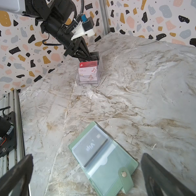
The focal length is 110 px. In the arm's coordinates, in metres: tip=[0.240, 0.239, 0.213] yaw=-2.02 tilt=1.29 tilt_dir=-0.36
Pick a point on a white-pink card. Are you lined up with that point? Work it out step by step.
White-pink card: at (87, 70)
Spot straight below the gripper: (115, 194)
Gap right in the image ≈ -0.035 m
Gap up in the image ≈ 0.374 m
Image right, in the arm's axes = (cos(yaw), sin(yaw)) = (cos(-2.02), sin(-2.02)) = (-0.434, -0.901)
Image up, in the arm's axes = (-sin(yaw), cos(yaw)) = (0.901, -0.434)
Move = gap right × image right + gap up × image up = -0.035 × (-0.434, -0.901) + 0.374 × (0.901, -0.434) = (0.352, -0.131) m
Target = tip + move = (0.240, 0.239) + (0.352, -0.131) = (0.592, 0.108) m
Distance to move = √(0.352² + (-0.131)²) = 0.376 m
Lined up (within 0.02 m)? 0.376 ≥ 0.02, so no
